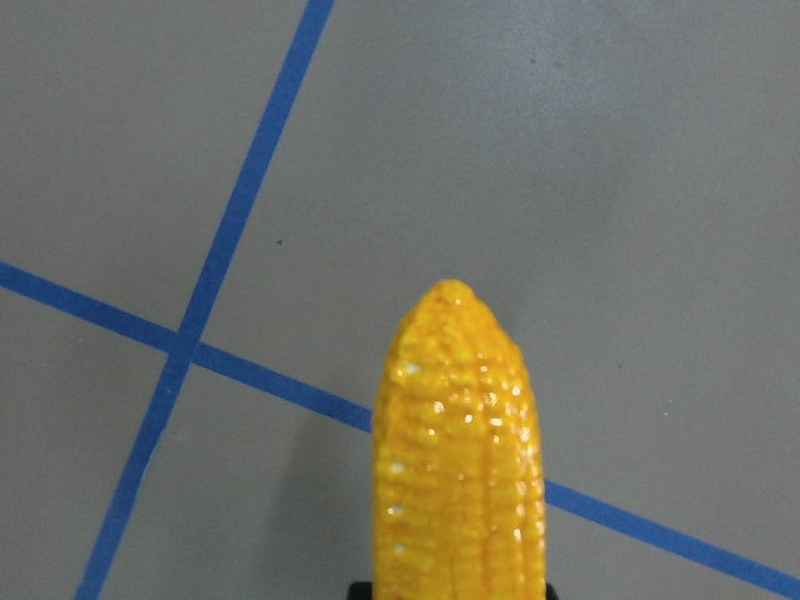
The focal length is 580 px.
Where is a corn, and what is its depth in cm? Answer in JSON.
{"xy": [456, 461], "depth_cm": 12.4}
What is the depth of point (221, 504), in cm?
25.3
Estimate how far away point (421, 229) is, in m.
0.25
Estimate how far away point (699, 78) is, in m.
0.24
